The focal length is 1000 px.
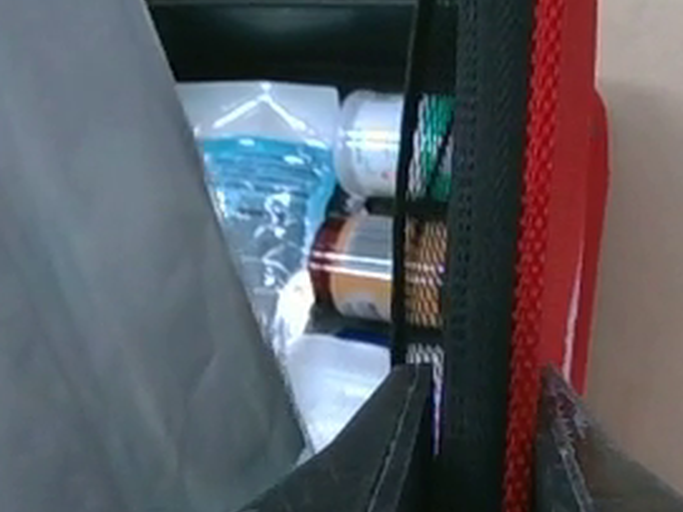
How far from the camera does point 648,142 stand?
0.407 metres

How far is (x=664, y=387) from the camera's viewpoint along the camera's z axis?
386 millimetres

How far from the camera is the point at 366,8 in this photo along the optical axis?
15.58 inches

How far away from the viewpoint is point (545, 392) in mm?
123

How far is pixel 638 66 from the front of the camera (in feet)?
1.363

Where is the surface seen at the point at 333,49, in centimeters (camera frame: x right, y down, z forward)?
(-0.2, -8.8, 42.8)

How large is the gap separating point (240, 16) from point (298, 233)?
0.096 metres

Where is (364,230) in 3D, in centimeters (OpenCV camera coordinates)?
(1.0, -1.0, 40.9)

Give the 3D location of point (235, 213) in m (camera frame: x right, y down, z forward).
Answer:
(-0.047, -0.020, 0.465)

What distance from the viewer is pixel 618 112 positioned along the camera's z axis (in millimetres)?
416

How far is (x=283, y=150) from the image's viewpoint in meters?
0.460

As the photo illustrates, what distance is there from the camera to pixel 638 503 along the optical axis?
0.290 ft

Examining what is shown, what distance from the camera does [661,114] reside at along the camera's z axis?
407mm
